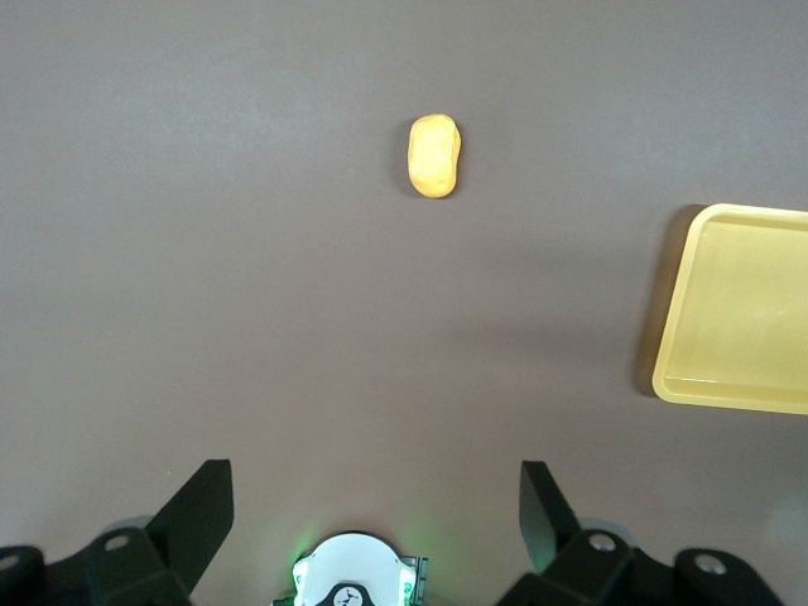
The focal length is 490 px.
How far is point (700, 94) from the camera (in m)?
0.572
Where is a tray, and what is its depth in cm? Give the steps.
Location: (746, 316)
Edges: (728, 406), (746, 206)
Size in the image = sqrt((746 - 728)^2 + (406 - 206)^2) = 201 px
True size ≈ 26.4 cm
Distance from the camera = focal length * true size / size in the image = 490 * 26.4 / 201 = 64.4 cm
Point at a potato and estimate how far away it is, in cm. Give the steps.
Location: (434, 157)
Edges: (428, 197), (438, 114)
Size in the image = sqrt((438 - 428)^2 + (197 - 114)^2) = 84 px
True size ≈ 9.1 cm
Distance from the camera = focal length * true size / size in the image = 490 * 9.1 / 84 = 53.1 cm
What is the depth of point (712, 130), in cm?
58.2
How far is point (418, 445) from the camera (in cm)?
69.4
